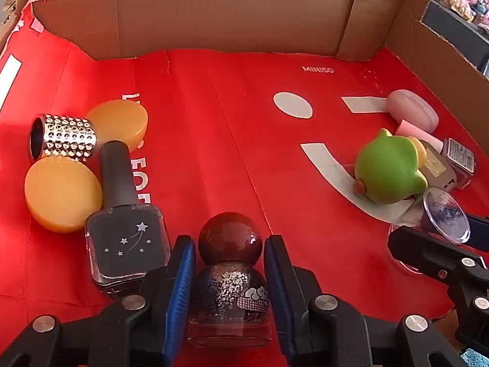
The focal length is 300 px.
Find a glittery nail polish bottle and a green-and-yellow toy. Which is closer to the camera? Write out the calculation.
Glittery nail polish bottle: at (229, 309), depth ≈ 8.9 cm
Green-and-yellow toy: at (389, 176), depth ≈ 15.0 cm
Depths: 8.9 < 15.0
Answer: glittery nail polish bottle
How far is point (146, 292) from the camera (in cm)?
8.5
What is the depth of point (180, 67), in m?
0.22
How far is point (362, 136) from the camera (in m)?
0.21
